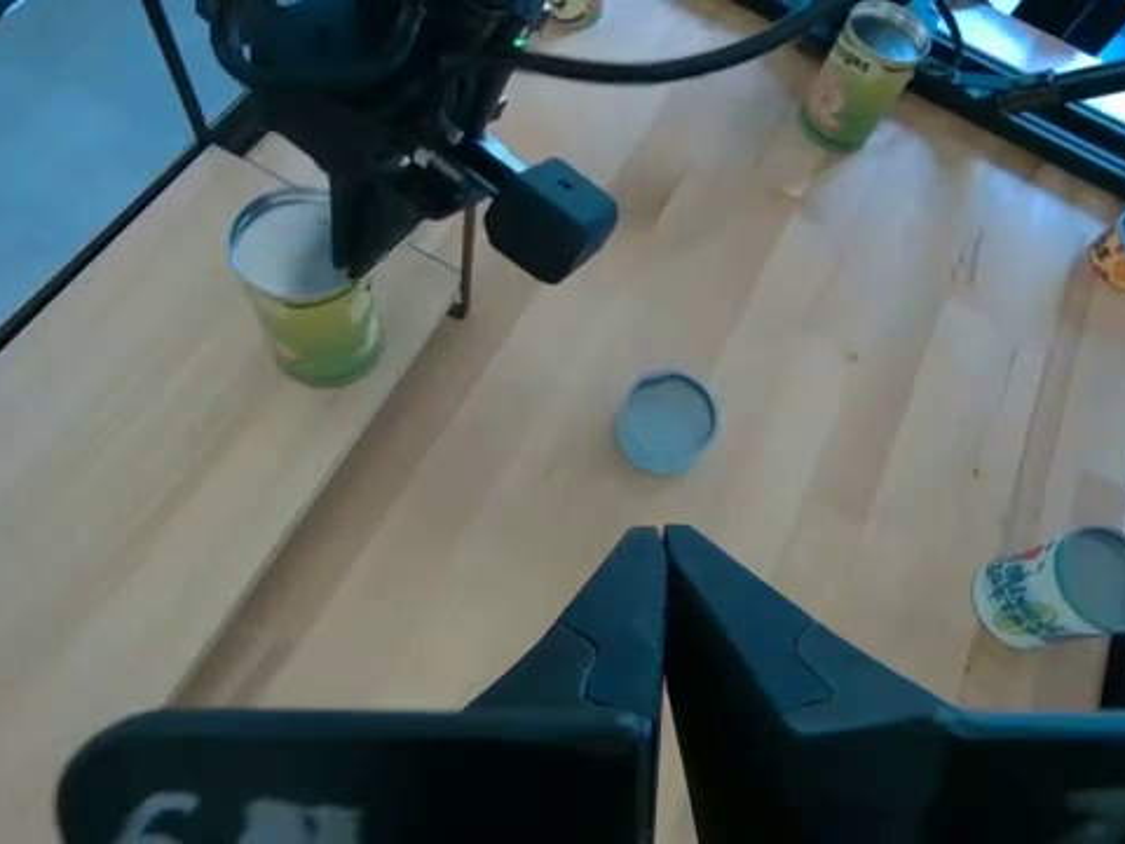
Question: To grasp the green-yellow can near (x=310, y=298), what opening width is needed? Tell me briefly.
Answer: Somewhere near 0.049m.

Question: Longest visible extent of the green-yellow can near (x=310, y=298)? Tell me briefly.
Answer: About 0.114m, I think.

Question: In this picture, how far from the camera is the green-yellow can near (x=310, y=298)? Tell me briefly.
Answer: 0.373m, roughly.

